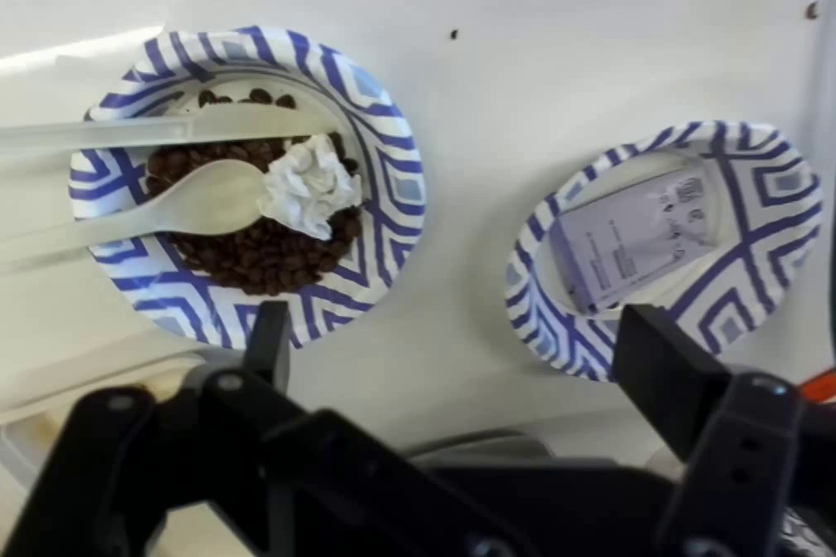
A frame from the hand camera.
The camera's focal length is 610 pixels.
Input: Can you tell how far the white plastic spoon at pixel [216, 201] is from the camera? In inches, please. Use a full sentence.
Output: Relative to the camera, the white plastic spoon at pixel [216, 201] sits at a depth of 11 inches.
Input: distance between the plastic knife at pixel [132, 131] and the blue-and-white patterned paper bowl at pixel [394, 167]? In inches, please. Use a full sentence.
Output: From the plastic knife at pixel [132, 131] to the blue-and-white patterned paper bowl at pixel [394, 167] it is 4 inches.
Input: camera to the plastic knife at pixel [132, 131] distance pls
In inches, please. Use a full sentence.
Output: The camera depth at the plastic knife at pixel [132, 131] is 10 inches.
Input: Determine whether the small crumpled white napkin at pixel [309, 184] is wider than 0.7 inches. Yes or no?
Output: Yes.
